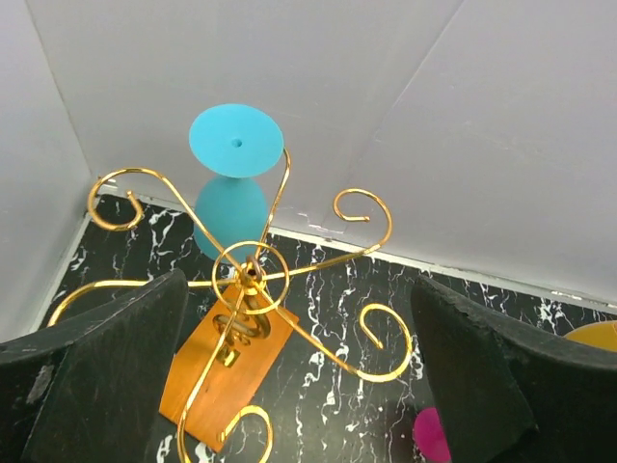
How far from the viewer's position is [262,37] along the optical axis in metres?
0.40

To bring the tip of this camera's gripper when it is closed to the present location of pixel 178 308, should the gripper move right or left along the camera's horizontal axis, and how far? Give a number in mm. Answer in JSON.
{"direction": "left", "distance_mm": 45}

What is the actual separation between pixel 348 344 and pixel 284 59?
1.403 ft

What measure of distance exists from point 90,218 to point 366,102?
1.510ft

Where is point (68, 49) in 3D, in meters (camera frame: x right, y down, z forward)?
(-0.269, -0.213, 0.431)

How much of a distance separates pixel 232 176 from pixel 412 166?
334 millimetres

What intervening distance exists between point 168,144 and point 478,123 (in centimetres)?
42.2

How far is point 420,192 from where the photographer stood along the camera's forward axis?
583 mm

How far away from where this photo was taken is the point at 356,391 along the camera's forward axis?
0.57m

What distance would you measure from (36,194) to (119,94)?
0.553 feet

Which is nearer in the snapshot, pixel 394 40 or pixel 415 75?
pixel 394 40

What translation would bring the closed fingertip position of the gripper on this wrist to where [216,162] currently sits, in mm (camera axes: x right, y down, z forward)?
(-63, -74, 140)

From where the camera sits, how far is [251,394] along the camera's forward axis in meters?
0.52

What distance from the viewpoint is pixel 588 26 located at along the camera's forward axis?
1.162ft

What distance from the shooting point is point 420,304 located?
0.449ft

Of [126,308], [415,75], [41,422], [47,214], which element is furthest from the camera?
[47,214]

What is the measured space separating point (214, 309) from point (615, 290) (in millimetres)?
813

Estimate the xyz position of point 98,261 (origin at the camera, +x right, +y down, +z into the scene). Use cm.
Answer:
(-30.8, 4.2, 57.0)

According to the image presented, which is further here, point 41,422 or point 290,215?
point 290,215

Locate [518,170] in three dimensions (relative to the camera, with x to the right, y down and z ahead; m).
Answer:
(0.302, -0.089, 0.521)

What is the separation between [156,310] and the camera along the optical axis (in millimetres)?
121

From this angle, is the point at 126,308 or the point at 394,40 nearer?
the point at 126,308

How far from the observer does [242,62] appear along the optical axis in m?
0.43

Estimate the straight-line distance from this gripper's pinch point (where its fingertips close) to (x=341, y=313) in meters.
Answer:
0.50

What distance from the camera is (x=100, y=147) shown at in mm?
567

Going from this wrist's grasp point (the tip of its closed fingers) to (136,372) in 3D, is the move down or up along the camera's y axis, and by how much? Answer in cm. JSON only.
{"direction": "down", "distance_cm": 2.0}

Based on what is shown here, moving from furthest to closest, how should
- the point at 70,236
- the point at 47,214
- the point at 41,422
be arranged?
the point at 70,236 → the point at 47,214 → the point at 41,422
